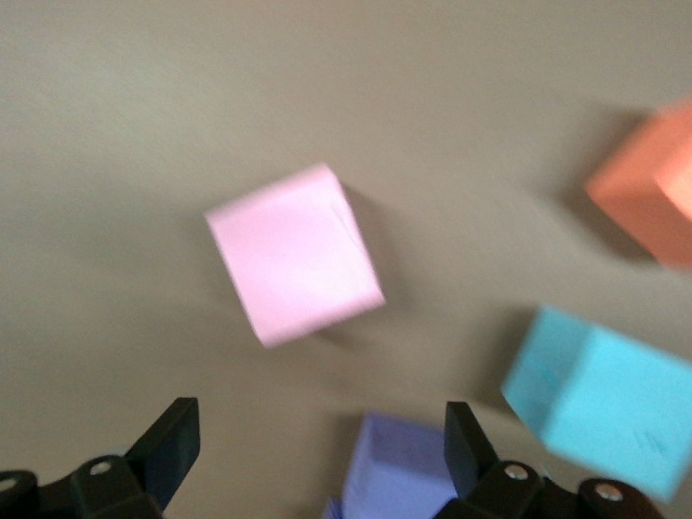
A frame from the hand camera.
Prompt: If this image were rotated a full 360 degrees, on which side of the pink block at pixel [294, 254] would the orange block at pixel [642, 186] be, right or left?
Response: right

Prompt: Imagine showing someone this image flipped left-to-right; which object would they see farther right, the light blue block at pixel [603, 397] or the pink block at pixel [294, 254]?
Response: the pink block

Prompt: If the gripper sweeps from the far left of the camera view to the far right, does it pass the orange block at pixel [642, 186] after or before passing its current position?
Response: after

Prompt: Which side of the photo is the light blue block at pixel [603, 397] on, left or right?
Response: right

